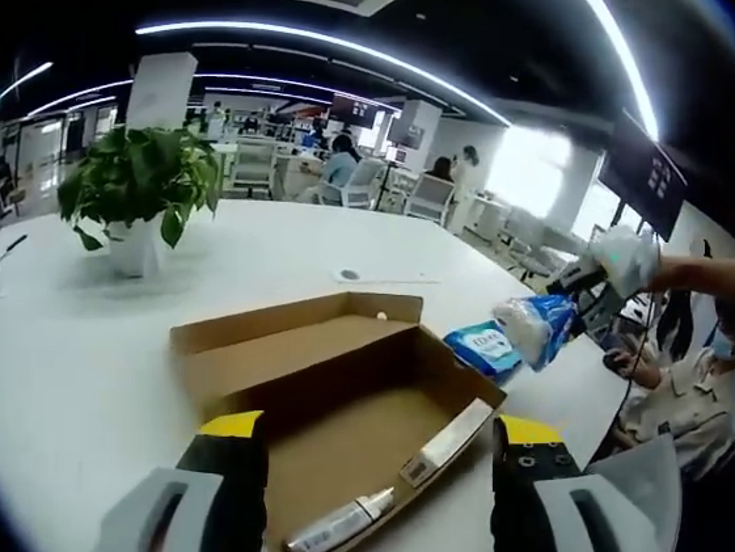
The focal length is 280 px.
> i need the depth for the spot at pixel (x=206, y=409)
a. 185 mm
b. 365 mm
a.
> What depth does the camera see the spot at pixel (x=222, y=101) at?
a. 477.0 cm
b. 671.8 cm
a.
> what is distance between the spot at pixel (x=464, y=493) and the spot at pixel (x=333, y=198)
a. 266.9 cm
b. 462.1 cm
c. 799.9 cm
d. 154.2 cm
a.
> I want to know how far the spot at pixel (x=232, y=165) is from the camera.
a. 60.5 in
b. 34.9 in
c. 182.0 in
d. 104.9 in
d.
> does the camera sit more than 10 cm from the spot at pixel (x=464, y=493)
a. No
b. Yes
b.
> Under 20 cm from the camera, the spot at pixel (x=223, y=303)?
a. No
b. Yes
a.
